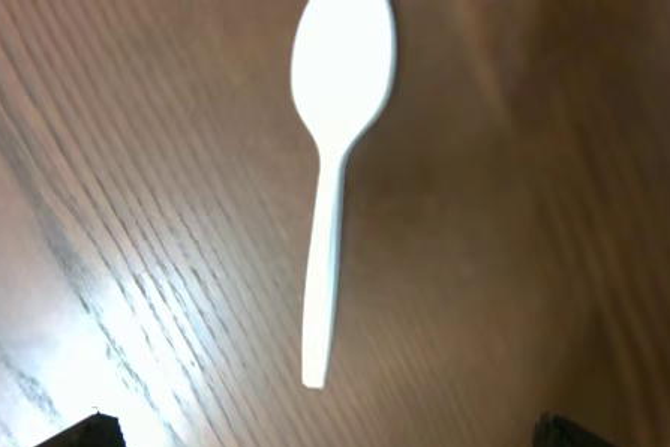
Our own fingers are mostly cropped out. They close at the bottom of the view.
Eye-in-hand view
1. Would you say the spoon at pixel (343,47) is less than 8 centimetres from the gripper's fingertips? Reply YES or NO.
NO
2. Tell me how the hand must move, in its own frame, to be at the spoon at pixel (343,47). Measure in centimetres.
0.9 centimetres right, then 6.7 centimetres up, then 14.3 centimetres forward
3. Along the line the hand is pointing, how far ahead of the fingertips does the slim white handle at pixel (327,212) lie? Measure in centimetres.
approx. 12.5 centimetres
